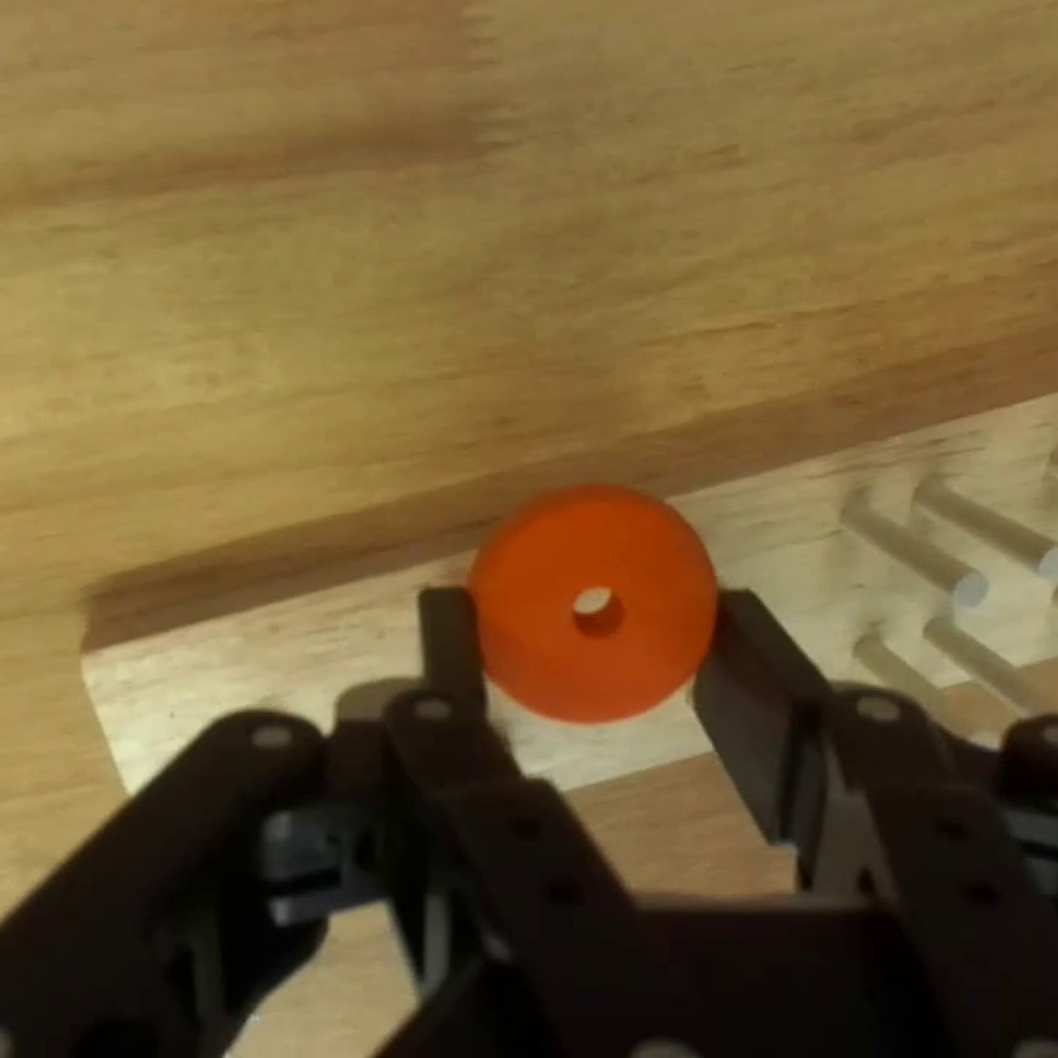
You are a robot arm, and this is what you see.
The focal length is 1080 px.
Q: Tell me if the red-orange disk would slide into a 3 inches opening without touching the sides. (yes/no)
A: yes
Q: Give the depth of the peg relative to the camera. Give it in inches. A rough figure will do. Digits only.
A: 7
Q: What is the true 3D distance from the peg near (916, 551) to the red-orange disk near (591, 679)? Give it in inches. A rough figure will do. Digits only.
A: 3
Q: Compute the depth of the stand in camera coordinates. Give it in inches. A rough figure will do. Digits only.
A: 8
